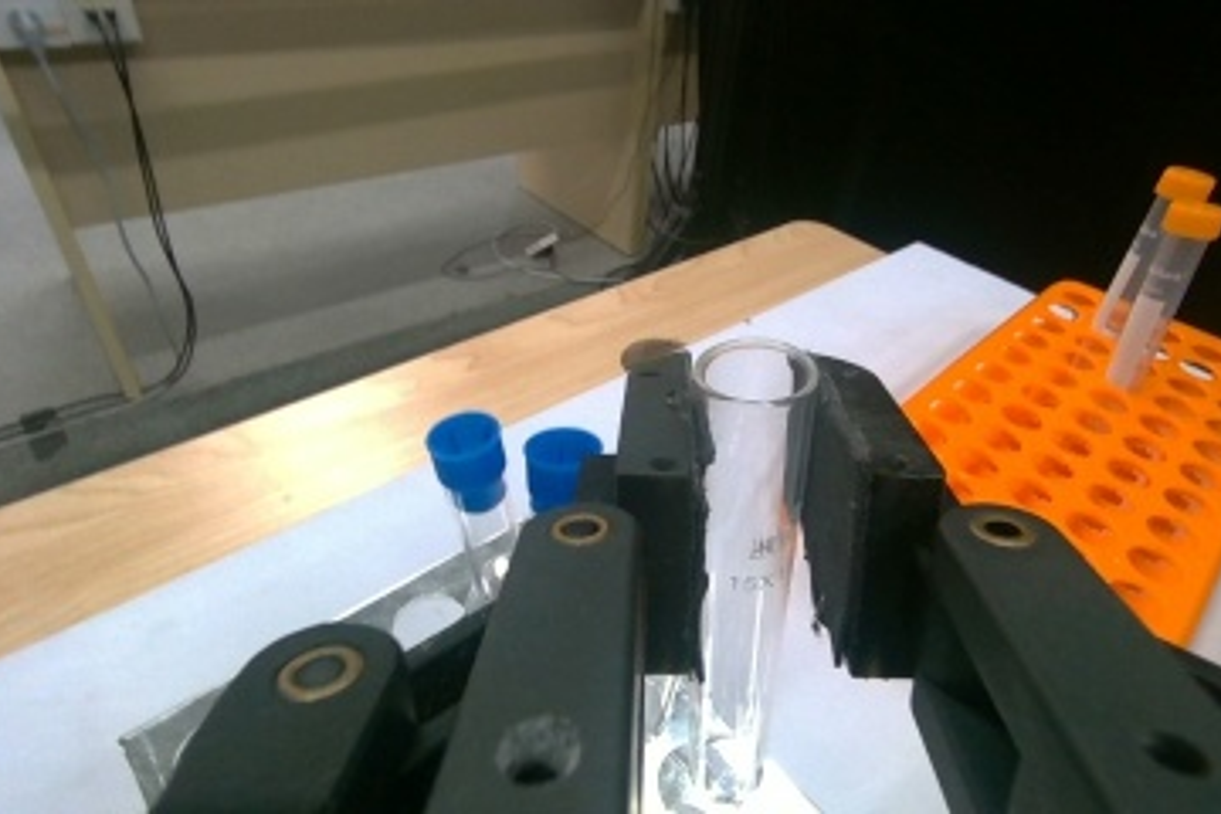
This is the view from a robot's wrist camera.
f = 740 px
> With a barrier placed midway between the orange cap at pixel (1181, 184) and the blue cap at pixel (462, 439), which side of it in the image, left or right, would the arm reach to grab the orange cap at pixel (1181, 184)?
right
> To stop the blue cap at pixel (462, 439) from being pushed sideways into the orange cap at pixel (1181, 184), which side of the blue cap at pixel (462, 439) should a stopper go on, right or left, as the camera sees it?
right
